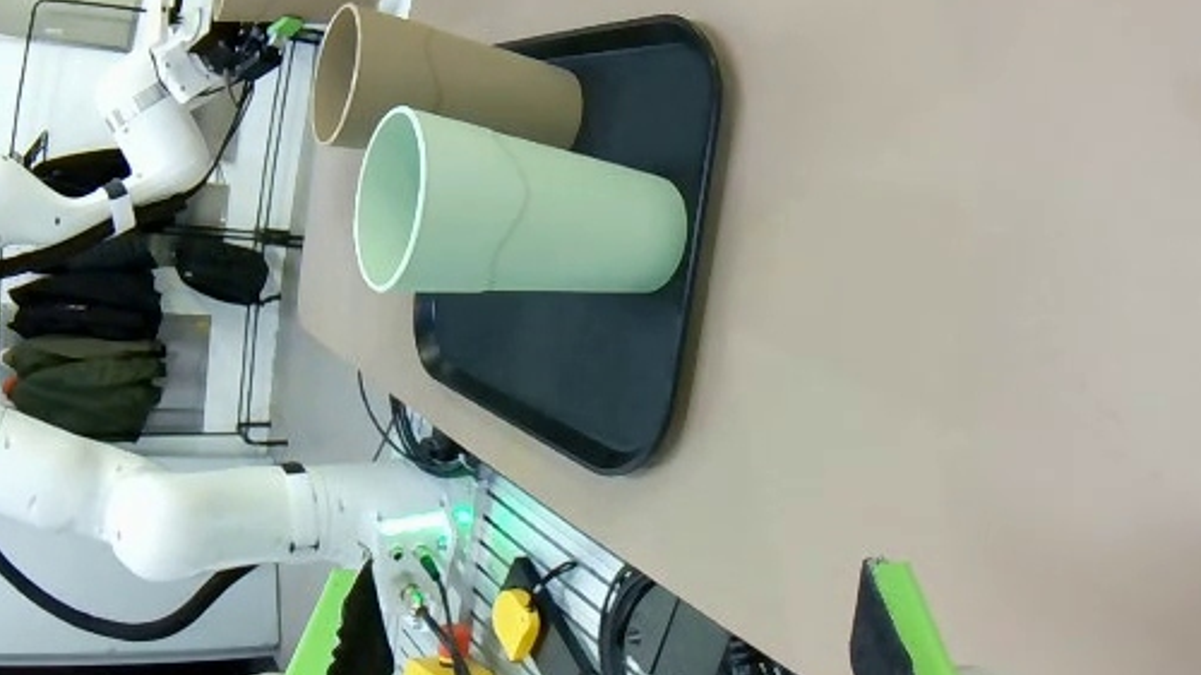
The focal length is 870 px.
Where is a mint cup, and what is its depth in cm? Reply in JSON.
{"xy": [467, 207], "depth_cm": 37.7}
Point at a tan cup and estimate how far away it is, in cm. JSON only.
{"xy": [378, 63], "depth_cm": 45.8}
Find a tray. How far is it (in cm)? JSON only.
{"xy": [580, 368], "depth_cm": 54.5}
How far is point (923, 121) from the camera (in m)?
0.343
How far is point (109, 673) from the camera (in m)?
4.502
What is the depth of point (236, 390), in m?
4.200
